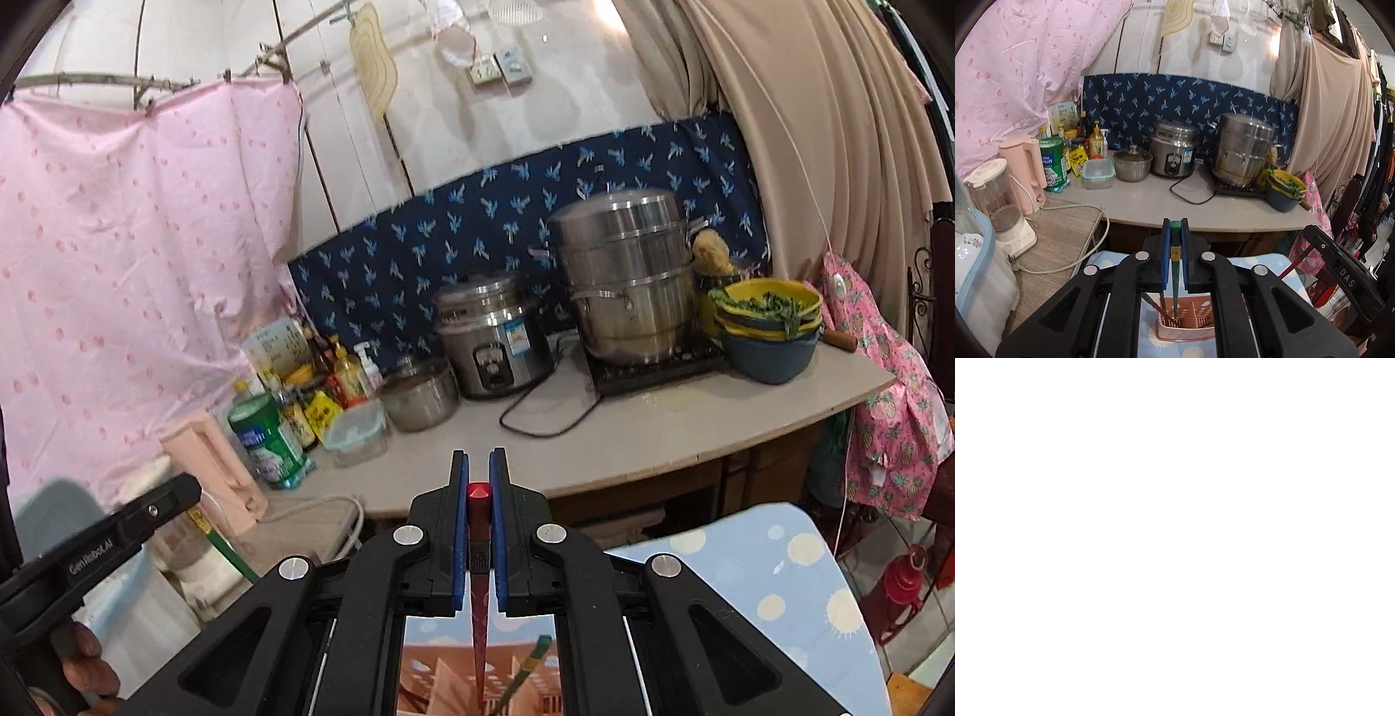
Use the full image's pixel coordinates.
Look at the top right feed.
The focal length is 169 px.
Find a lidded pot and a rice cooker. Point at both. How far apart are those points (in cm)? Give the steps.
Lidded pot: pixel (1132, 162), depth ≈ 71.9 cm
Rice cooker: pixel (1175, 154), depth ≈ 77.1 cm
Gap in the image plane ≈ 19.0 cm
Depth gap = 77.1 − 71.9 = 5.2 cm
Distance = √(gap in the image plane² + depth gap²) = √(19.0² + 5.2²) = 19.7 cm
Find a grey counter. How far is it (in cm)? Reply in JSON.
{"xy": [1164, 203], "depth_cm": 65.8}
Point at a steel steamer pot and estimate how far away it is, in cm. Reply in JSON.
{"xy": [1243, 148], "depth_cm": 67.9}
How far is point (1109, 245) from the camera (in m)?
0.757
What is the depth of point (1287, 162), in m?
0.973
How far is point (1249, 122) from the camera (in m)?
0.635
